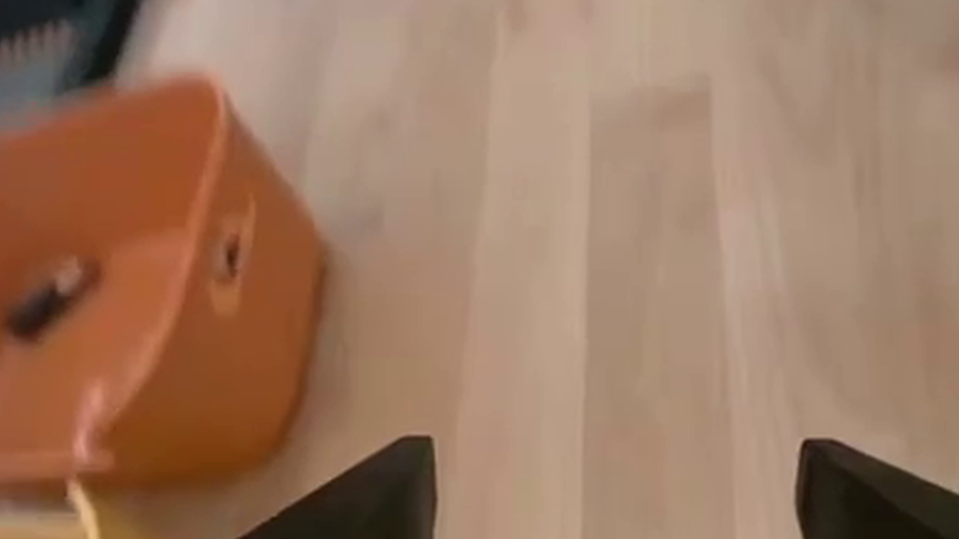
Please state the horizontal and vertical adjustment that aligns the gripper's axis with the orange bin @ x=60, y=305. 0.249 m left, 0.059 m down
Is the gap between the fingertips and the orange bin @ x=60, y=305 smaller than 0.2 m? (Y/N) N
